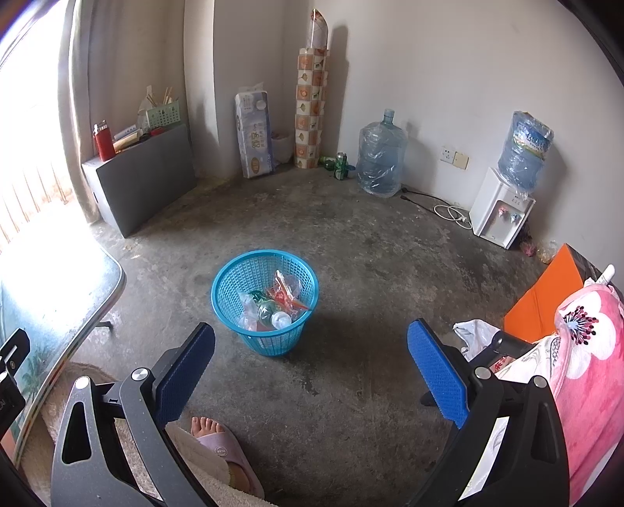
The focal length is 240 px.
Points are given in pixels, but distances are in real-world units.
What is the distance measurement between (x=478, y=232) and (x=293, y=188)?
108.4cm

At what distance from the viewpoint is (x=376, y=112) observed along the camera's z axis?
123.9 centimetres

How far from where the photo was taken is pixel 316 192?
1295 millimetres

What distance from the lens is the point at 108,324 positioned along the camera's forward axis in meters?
0.64

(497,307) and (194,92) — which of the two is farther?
(194,92)

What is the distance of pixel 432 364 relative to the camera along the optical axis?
0.08 m

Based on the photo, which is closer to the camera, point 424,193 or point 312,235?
point 312,235

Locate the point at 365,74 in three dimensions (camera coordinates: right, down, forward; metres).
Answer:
(0.336, -1.107, 1.106)

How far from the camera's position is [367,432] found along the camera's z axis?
49.6 centimetres

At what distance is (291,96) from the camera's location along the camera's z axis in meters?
1.40

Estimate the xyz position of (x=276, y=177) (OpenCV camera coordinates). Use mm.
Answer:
(-198, -498, 1408)

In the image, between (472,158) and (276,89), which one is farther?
(276,89)

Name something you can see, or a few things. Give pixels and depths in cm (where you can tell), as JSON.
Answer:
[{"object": "concrete floor", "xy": [371, 250], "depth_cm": 98.3}, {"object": "blue plastic mesh basket", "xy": [265, 300]}]

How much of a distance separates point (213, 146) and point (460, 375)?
1.49m

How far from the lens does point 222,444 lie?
1.349 ft

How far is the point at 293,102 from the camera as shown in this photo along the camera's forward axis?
1.40 meters

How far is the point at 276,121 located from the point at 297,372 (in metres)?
1.47
